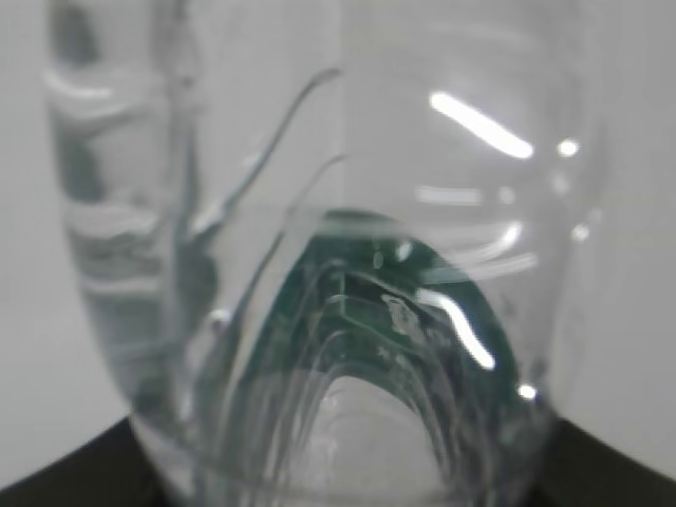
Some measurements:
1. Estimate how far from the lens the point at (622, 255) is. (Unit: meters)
Approx. 0.303 meters
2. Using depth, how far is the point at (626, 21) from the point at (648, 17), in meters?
Approx. 0.012 meters
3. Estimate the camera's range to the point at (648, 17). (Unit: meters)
Approx. 0.311 meters
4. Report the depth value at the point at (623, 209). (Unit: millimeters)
Approx. 307 millimeters
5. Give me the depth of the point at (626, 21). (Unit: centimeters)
Approx. 31.4 centimeters
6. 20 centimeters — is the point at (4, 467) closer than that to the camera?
Nope
